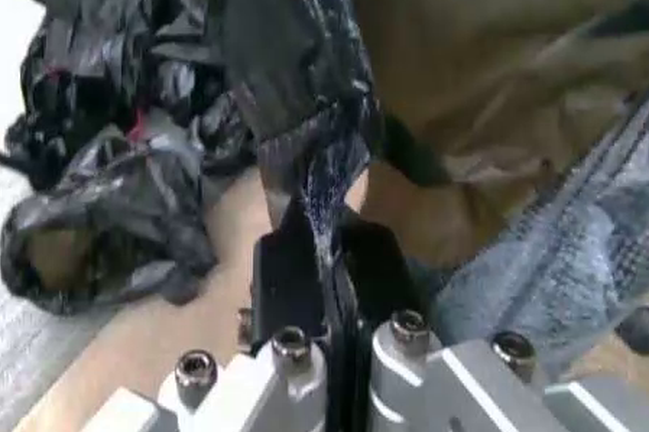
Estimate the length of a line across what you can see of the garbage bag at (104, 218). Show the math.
Real span ≈ 30.1 cm
Endpoints: (3, 229), (203, 208)
Span in pixels = √((203 − 3)² + (229 − 208)²) = 201 px
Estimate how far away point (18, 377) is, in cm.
79.5
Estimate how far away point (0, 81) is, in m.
1.342
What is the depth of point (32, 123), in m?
0.983
